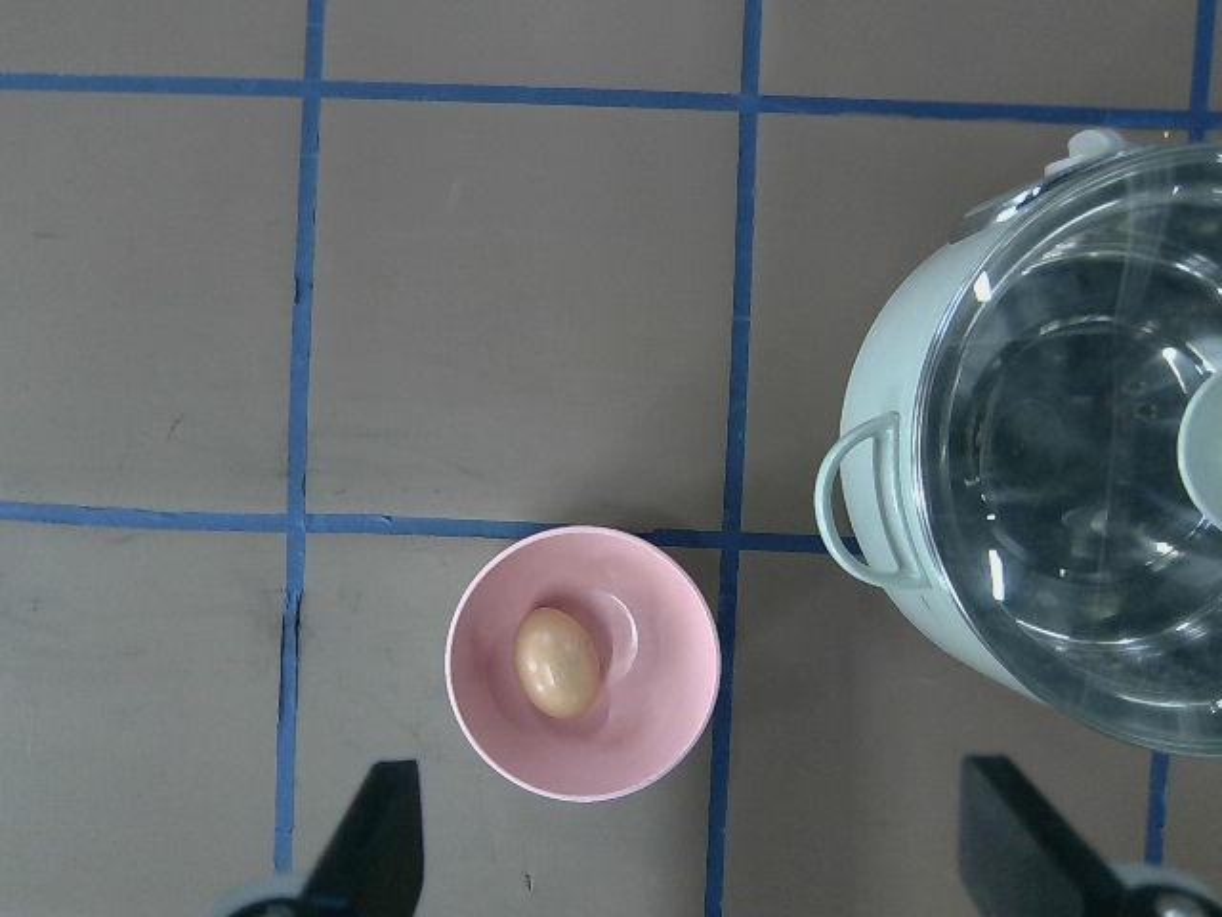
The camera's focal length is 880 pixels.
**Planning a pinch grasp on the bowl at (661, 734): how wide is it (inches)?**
roughly 5.2 inches

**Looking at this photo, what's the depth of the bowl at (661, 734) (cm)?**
roughly 43.6 centimeters

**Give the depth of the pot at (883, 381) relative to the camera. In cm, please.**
roughly 38.1 centimeters

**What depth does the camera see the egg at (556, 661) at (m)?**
roughly 0.465 meters

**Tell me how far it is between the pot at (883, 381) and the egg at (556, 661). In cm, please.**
roughly 22.0 centimeters

